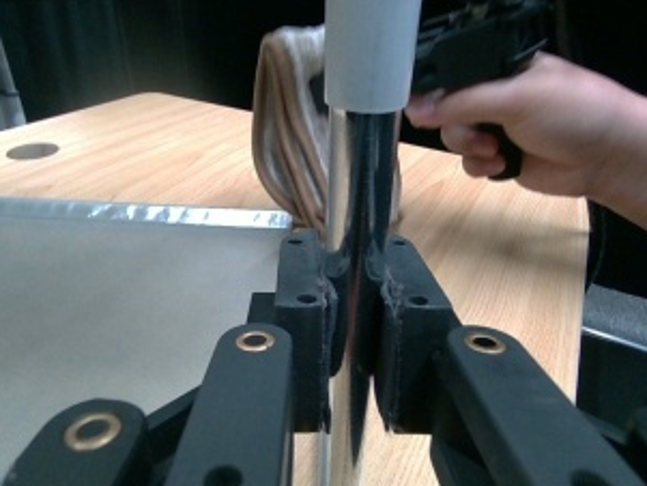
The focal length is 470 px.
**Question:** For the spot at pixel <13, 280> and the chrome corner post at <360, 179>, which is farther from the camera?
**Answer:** That would be the spot at pixel <13, 280>.

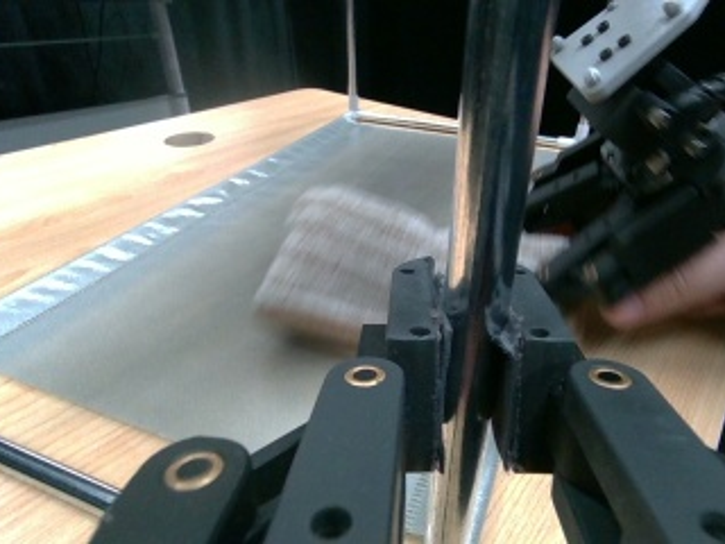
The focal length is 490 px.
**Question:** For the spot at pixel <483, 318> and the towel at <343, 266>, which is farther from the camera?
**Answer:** That would be the towel at <343, 266>.

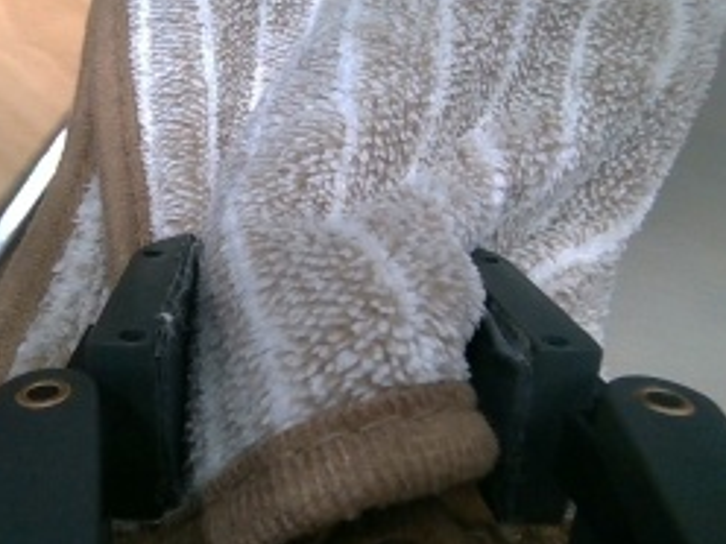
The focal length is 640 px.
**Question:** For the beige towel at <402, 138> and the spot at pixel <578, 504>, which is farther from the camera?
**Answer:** That would be the beige towel at <402, 138>.

